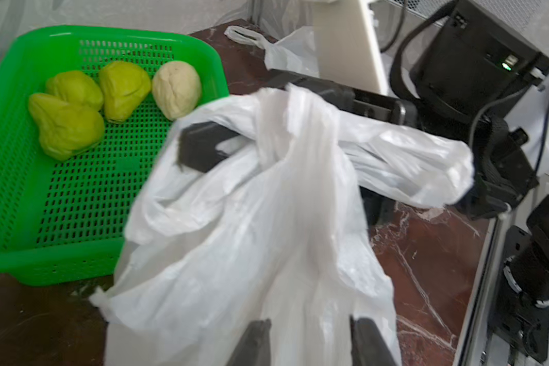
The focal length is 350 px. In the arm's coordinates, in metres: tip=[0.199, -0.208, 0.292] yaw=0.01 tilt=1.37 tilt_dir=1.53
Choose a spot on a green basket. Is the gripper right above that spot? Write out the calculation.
Green basket: pixel (26, 216)
Where the gripper would land: below the image
Gap right in the image ≈ -0.261 m
Gap up in the image ≈ 0.210 m
Image right, in the arm's axes = (cos(yaw), sin(yaw)) = (cos(0.01), sin(0.01)) = (1.000, 0.010)
Image up, in the arm's axes = (-sin(yaw), cos(yaw)) = (-0.010, 1.000)
Move = gap right × image right + gap up × image up = -0.261 × (1.000, 0.010) + 0.210 × (-0.010, 1.000) = (-0.263, 0.207) m
Target = tip + move = (0.199, -0.208) + (-0.263, 0.207) = (-0.064, -0.001) m
Length of the move = √((-0.263)² + 0.207²) = 0.335 m
Lined up (within 0.02 m)? 0.335 ≥ 0.02, so no
